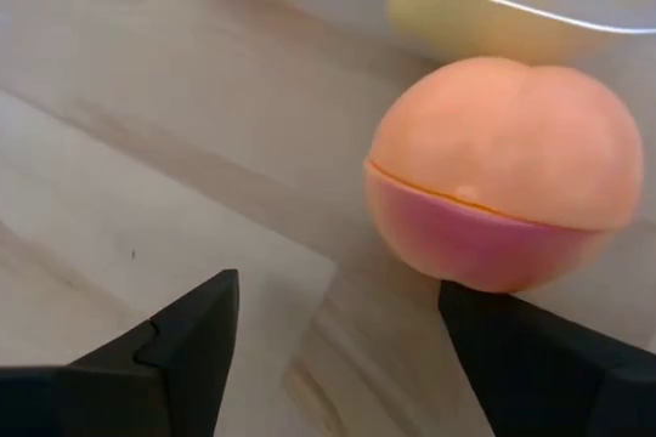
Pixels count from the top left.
### Verify: width of the peach > 4 centimeters? Return a boolean.
true

